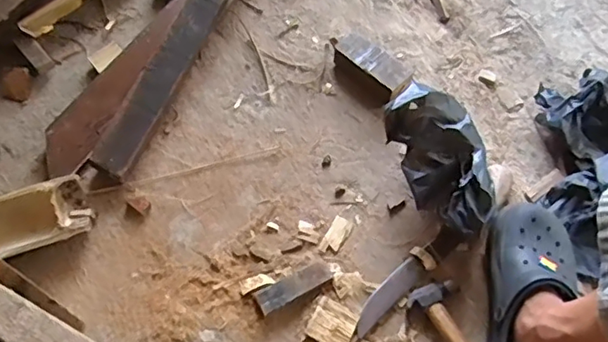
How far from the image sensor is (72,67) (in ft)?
3.17

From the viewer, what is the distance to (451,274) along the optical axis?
30.86 inches

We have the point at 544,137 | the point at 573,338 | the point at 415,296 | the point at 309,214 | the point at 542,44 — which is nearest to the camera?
the point at 573,338

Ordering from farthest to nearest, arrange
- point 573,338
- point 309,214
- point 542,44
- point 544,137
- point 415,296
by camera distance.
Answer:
point 542,44 → point 544,137 → point 309,214 → point 415,296 → point 573,338

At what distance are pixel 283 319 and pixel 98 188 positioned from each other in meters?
0.36

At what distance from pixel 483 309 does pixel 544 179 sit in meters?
0.26

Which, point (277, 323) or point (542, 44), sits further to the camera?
point (542, 44)

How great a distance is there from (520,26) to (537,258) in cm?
51.0

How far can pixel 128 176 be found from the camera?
86.2cm

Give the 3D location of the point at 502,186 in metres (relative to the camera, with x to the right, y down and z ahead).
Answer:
(0.314, 0.024, 0.854)

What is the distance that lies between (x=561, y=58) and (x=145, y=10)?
30.81 inches

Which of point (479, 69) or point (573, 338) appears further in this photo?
point (479, 69)

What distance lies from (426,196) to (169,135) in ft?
1.43

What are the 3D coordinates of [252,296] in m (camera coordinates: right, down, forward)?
(-0.072, 0.178, 0.766)

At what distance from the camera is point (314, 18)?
1.00 metres

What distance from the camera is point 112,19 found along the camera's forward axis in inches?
39.64

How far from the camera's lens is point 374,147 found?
0.88 metres

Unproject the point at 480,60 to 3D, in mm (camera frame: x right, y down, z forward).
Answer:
(328, -205, 1002)

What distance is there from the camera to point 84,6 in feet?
3.31

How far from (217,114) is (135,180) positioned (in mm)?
174

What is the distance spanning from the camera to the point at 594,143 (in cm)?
89.1

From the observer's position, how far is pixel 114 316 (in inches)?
30.43
